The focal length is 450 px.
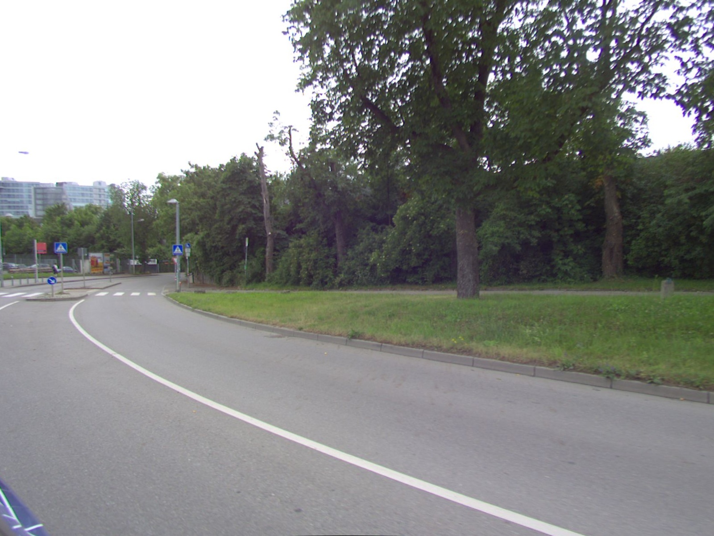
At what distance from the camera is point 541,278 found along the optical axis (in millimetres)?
20797

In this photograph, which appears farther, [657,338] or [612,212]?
[612,212]

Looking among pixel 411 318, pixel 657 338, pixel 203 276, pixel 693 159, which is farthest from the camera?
pixel 203 276

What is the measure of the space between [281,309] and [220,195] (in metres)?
18.5

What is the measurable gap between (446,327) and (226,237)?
25354mm

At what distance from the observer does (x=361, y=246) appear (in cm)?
2528

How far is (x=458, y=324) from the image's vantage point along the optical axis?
30.3 feet

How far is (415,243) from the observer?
22628 mm

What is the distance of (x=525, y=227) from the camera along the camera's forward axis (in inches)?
794

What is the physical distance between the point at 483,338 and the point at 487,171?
533cm

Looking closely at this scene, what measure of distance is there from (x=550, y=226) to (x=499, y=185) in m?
10.5

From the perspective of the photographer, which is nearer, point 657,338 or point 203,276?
point 657,338

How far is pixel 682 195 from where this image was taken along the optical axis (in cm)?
1716

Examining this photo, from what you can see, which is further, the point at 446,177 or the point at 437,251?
the point at 437,251

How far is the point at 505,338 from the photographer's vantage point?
7.79m

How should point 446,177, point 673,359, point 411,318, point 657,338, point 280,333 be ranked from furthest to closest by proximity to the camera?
point 446,177
point 280,333
point 411,318
point 657,338
point 673,359

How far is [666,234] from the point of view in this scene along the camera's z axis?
18105 mm

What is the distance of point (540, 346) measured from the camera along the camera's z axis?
7303 millimetres

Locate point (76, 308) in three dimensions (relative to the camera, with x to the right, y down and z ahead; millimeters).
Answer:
(-12532, 1743, 19646)

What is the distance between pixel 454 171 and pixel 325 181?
1297cm

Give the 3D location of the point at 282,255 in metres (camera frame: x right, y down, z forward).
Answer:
(-5.02, -0.80, 29.87)

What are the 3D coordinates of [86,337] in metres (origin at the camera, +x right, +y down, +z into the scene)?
(-6.55, 1.64, 10.68)

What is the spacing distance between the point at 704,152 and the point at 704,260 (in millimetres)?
5996
